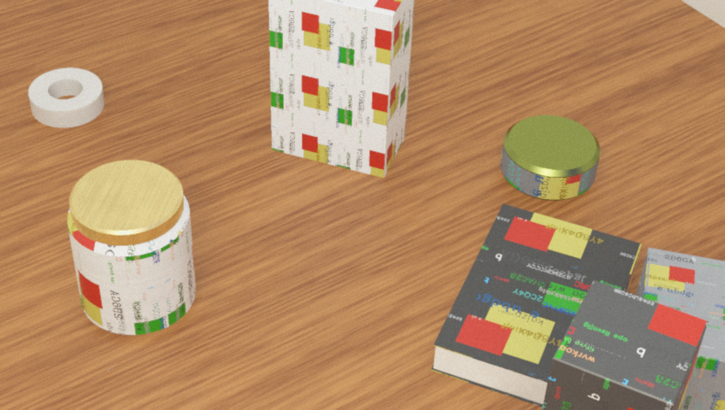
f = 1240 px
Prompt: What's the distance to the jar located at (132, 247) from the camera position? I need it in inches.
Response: 35.0 inches

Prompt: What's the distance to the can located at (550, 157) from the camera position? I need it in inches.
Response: 42.2 inches

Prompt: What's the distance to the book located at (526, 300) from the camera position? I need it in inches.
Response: 37.5 inches

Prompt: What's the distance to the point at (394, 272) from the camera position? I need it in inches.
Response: 39.8 inches

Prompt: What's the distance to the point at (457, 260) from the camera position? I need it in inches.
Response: 40.3 inches

